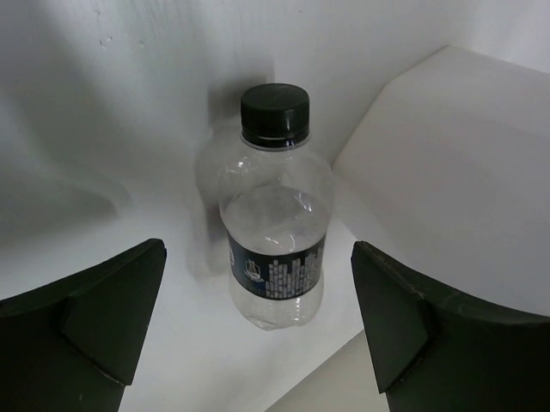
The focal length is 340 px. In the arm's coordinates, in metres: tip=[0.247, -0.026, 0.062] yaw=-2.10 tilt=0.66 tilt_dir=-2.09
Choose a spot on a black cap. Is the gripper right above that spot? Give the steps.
Black cap: pixel (273, 107)
Where the gripper would land: (197, 179)
Offset right in the image: about 0.028 m
Offset up in the image: about 0.047 m
Image right, in the arm's axes = (cos(yaw), sin(yaw)) = (cos(-2.10), sin(-2.10)) = (-0.505, -0.863)
Image up, in the arm's axes = (-sin(yaw), cos(yaw)) = (0.863, -0.505)
Move = offset right * image right + offset up * image up = 0.028 * (-0.505, -0.863) + 0.047 * (0.863, -0.505) = (0.026, -0.048) m
Target = tip + move = (0.247, -0.026) + (0.026, -0.048) = (0.273, -0.074) m
Distance to move = sqrt(0.026^2 + (-0.048)^2) = 0.055 m
Lined up (within 0.02 m)? 0.055 >= 0.02, so no
